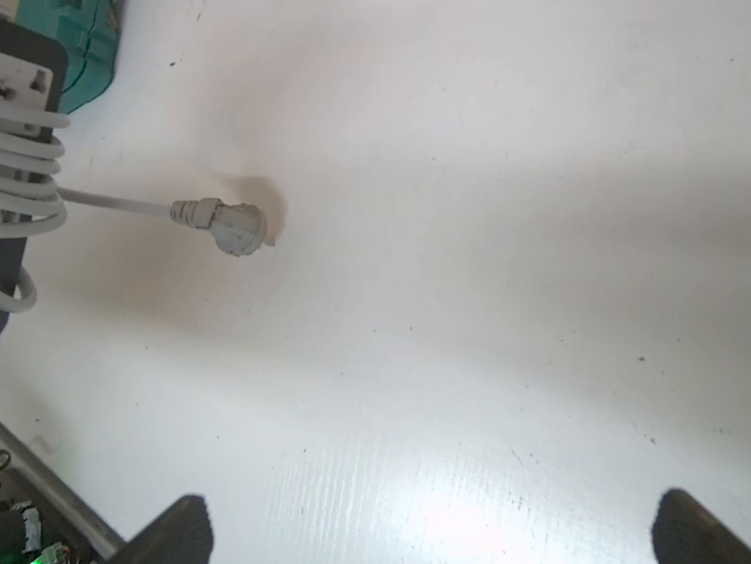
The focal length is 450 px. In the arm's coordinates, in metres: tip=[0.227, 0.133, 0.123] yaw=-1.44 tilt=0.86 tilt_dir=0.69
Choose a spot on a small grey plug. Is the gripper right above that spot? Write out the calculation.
Small grey plug: at (235, 225)
Where the gripper would land: (566, 456)
Offset right in the image ≈ -0.219 m
Offset up in the image ≈ 0.129 m
Image right, in the arm's axes = (cos(yaw), sin(yaw)) = (cos(-1.44), sin(-1.44)) = (0.130, -0.991)
Image up, in the arm's axes = (-sin(yaw), cos(yaw)) = (0.991, 0.130)
Move = offset right × image right + offset up × image up = -0.219 × (0.130, -0.991) + 0.129 × (0.991, 0.130) = (0.099, 0.234) m
Goal = tip + move = (0.227, 0.133) + (0.099, 0.234) = (0.326, 0.367) m
Distance to move = √(0.099² + 0.234²) = 0.254 m
Lined up (within 0.02 m)? 0.254 ≥ 0.02, so no
